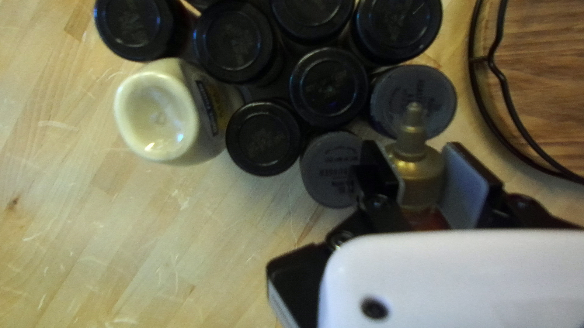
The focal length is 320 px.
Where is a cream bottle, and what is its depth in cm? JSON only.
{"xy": [175, 106], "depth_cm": 15.0}
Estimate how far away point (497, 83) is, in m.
0.243
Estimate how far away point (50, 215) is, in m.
0.313
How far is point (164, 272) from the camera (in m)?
0.320
